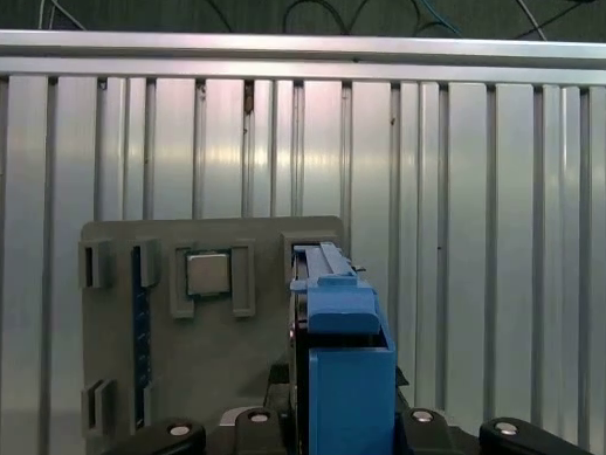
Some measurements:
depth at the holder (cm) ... 36.4
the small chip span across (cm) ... 3.3
